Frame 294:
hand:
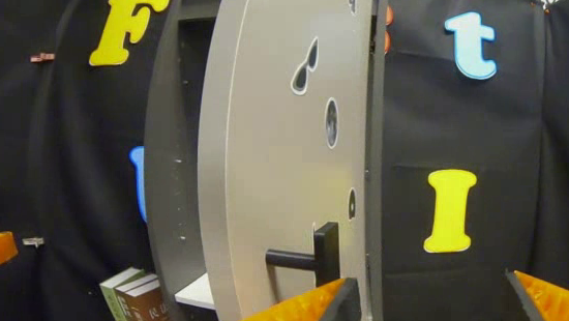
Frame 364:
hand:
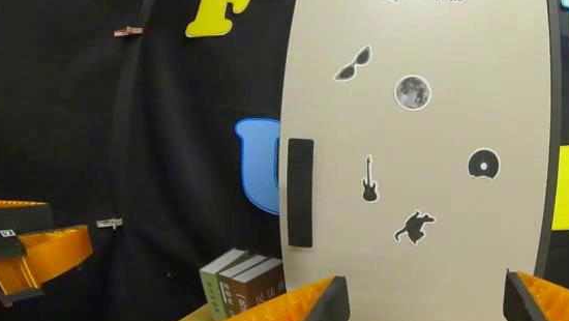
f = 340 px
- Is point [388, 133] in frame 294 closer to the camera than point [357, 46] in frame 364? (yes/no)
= no
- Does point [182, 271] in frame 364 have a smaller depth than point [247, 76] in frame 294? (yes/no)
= no
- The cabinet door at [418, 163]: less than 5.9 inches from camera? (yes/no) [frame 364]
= no
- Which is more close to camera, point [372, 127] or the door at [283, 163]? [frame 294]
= door at [283, 163]
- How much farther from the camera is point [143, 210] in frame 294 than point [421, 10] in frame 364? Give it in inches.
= 22.5
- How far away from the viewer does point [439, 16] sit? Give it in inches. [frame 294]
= 35.5
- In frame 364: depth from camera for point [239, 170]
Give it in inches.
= 36.3
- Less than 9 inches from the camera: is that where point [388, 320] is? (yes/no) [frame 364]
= no
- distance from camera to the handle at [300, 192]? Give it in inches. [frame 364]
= 15.3
